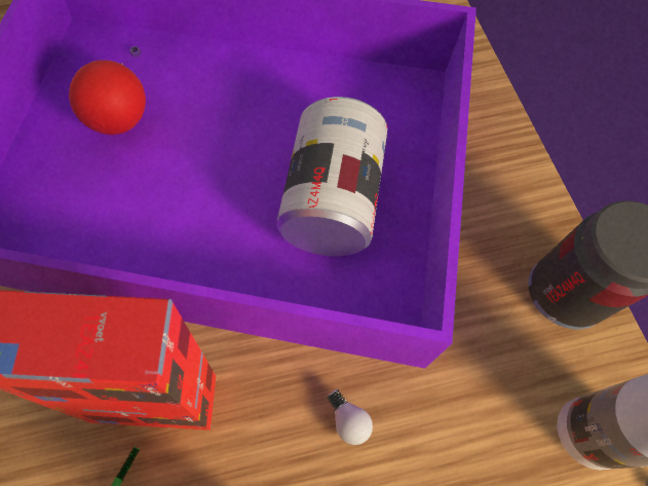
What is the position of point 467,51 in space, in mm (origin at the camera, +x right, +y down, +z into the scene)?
(117, -157, 463)

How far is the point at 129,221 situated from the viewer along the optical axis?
45.8 centimetres

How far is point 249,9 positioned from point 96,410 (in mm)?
379

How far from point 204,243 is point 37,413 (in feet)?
0.60

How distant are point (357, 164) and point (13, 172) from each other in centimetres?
31.0

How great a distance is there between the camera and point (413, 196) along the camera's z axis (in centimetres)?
48.5

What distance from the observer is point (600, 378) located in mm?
431

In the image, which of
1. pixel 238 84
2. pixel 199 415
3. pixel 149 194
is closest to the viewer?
pixel 199 415

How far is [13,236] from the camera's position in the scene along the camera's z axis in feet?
1.46

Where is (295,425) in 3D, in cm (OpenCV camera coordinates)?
(-2.2, 13.4, 40.0)

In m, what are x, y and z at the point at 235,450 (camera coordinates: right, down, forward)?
(-0.064, 0.150, 0.390)

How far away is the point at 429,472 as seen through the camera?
394mm

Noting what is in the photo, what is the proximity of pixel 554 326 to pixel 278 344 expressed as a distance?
217mm

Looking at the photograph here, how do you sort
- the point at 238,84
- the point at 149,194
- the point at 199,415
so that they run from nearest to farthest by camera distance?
the point at 199,415, the point at 149,194, the point at 238,84

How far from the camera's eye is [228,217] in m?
0.47

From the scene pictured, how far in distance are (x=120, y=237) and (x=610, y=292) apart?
0.37 m

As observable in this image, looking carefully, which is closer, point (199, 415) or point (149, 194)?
point (199, 415)

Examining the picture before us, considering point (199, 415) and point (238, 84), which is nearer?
point (199, 415)

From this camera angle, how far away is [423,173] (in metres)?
0.50

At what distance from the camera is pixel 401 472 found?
392 millimetres

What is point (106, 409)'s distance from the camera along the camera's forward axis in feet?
1.03

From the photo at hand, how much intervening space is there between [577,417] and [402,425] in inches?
4.62
